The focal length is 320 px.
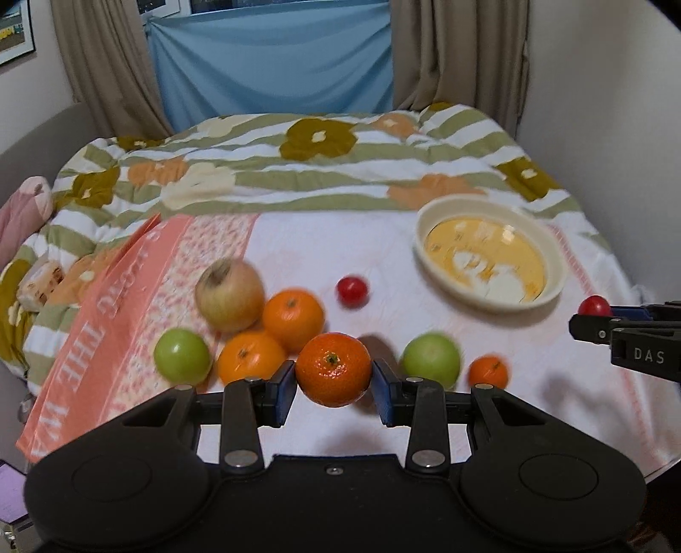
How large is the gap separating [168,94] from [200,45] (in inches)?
12.55

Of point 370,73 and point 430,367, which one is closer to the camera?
point 430,367

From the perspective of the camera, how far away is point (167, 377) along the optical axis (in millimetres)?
253

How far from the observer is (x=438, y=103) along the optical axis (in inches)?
43.38

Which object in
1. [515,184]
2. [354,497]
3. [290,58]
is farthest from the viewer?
[290,58]

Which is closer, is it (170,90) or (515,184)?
(515,184)

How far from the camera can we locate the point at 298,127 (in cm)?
101.2

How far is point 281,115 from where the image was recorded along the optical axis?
107.5 cm

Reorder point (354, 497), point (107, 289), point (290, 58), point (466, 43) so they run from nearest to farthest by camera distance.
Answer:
point (354, 497)
point (107, 289)
point (466, 43)
point (290, 58)

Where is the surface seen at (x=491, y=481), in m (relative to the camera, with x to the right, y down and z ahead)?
(0.031, 0.037, 0.050)

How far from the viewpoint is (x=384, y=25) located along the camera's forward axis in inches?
41.69

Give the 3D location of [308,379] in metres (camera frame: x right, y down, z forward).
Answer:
(-0.012, 0.037, 0.139)

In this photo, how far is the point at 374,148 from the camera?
877mm

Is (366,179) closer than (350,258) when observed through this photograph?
No

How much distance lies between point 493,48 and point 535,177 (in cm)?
74.9

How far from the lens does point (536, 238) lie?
0.369 meters

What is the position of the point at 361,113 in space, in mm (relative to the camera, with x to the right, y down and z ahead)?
(119, -830, 1274)

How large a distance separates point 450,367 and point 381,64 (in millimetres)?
1537

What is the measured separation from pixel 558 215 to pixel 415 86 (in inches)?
34.07

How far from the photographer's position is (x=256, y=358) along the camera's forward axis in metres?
0.247

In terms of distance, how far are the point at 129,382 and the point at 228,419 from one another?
28.1 cm

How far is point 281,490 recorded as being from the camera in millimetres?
53

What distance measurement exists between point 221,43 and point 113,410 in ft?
5.240
